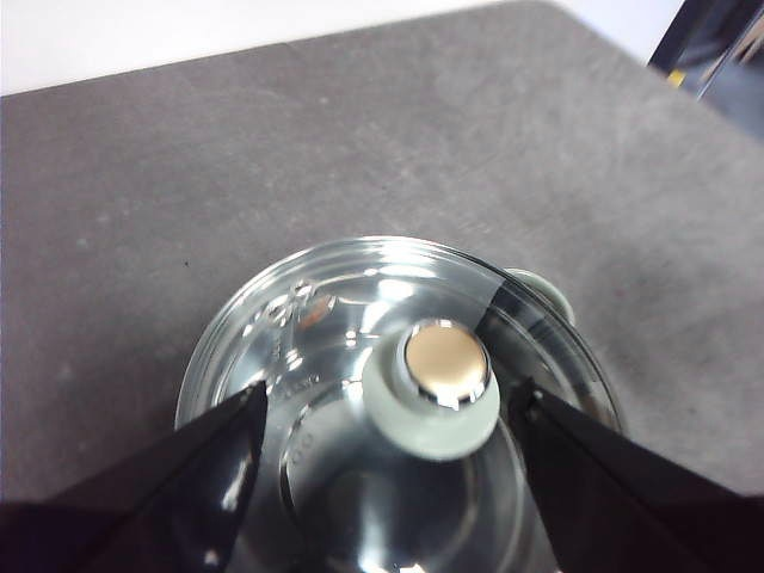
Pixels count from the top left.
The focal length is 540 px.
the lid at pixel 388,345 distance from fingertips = 14 cm.
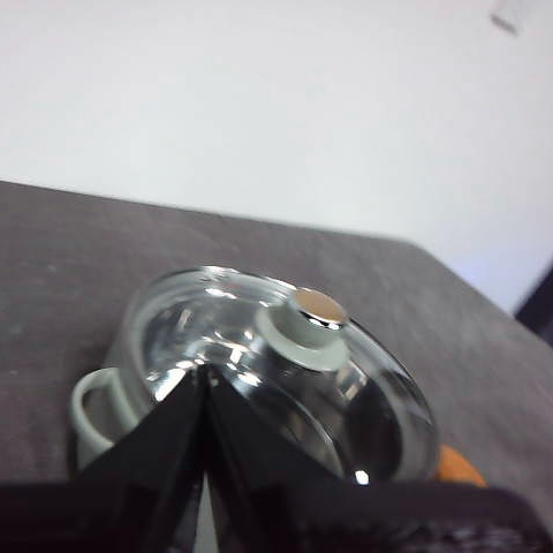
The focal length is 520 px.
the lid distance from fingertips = 22 cm.
